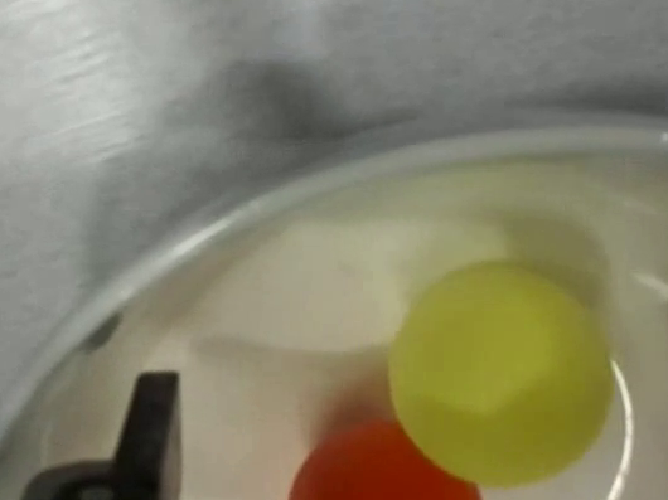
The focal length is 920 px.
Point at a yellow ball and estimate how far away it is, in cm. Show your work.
Location: (497, 358)
Edges: (401, 327), (600, 426)
Apparent span = √((600 − 401)² + (426 − 327)²) = 222 px
Physical span ≈ 4.2 cm
Depth = focal length × physical span / apparent span = 920 × 4.2 / 222 = 17.4 cm
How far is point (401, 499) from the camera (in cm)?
17.7
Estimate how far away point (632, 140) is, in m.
0.122
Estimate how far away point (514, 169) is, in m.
0.169
